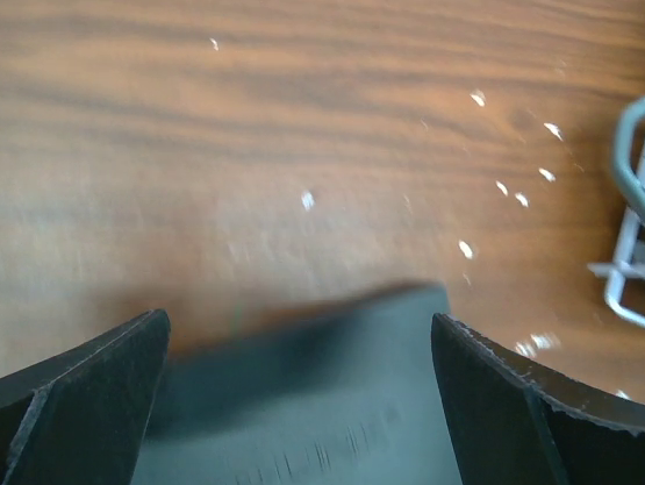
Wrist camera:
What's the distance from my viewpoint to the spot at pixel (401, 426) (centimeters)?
18.3cm
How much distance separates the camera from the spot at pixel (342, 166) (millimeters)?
203mm
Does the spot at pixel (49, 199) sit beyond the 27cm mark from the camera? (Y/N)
N
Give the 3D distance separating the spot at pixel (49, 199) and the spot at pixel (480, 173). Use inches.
7.5in
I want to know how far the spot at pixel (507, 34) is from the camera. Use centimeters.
23.1cm
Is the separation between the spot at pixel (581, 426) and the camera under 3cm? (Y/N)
N
